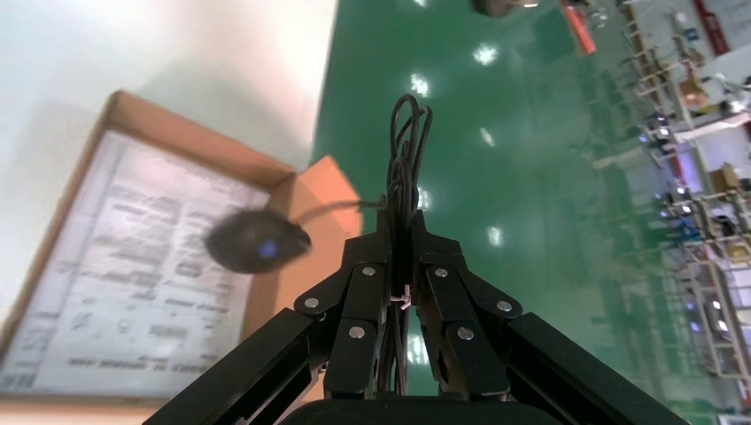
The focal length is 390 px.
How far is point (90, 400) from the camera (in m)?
0.276
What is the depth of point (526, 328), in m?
0.092
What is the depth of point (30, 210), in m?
0.303
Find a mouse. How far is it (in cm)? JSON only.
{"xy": [254, 241], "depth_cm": 36.2}
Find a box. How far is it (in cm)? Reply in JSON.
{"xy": [134, 117], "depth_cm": 34.0}
